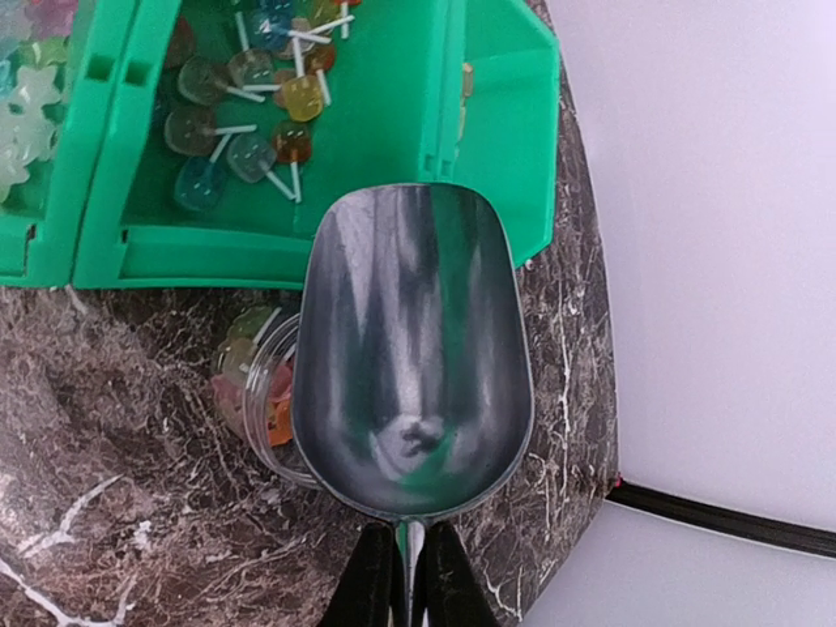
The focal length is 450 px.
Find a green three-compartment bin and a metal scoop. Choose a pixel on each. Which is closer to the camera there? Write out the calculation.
Green three-compartment bin: pixel (396, 127), depth ≈ 17.7 cm
Metal scoop: pixel (413, 405), depth ≈ 10.1 cm
Comparison: 10.1 < 17.7
Closer to the camera: metal scoop
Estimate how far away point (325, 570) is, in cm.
26.7
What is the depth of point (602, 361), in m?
0.541
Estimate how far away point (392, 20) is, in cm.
17.7
